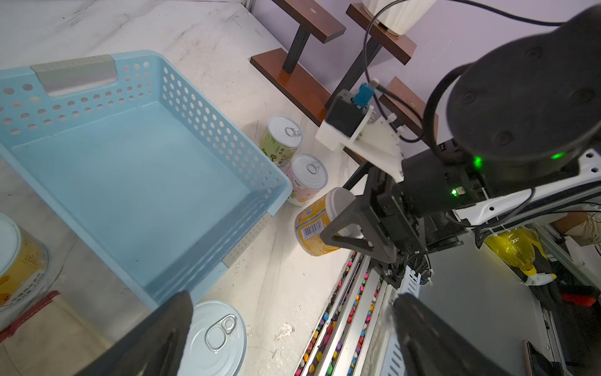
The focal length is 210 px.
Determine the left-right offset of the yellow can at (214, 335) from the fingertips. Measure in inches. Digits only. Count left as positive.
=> 3
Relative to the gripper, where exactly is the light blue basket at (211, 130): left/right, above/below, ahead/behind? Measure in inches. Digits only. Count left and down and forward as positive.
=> [5, 0, 11]
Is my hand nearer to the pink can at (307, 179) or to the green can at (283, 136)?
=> pink can
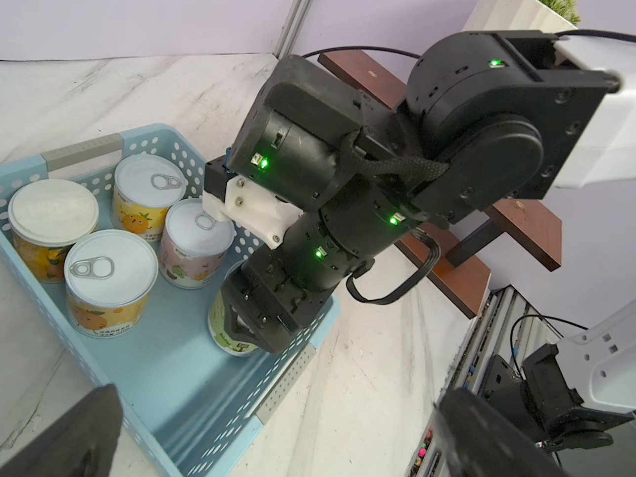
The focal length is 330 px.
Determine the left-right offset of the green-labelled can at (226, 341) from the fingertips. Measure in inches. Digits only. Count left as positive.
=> 2
